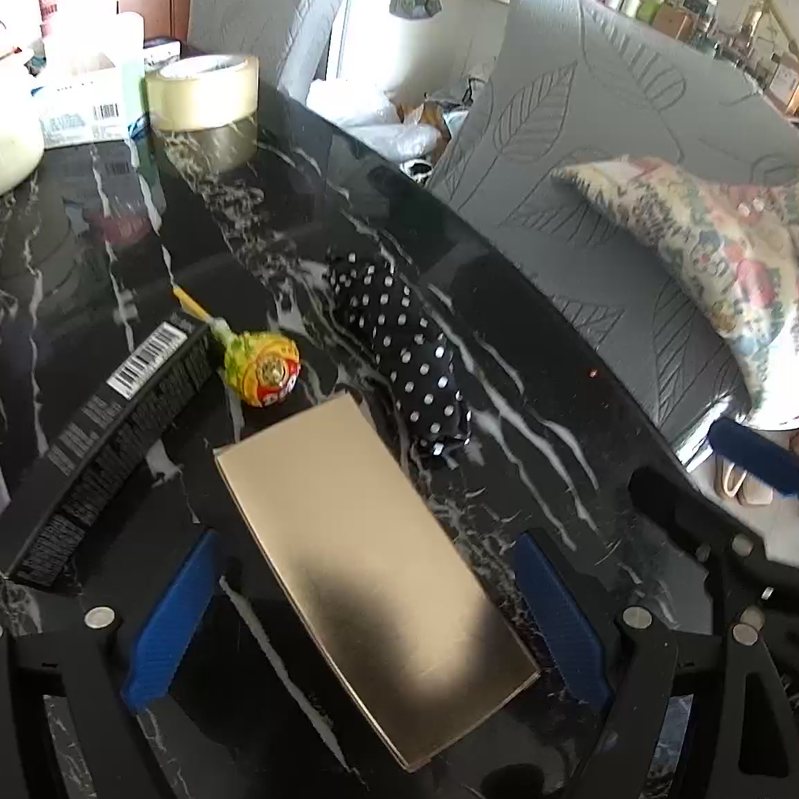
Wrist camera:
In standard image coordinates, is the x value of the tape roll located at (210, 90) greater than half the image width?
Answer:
no
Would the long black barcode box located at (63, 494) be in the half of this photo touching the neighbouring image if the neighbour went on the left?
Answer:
yes
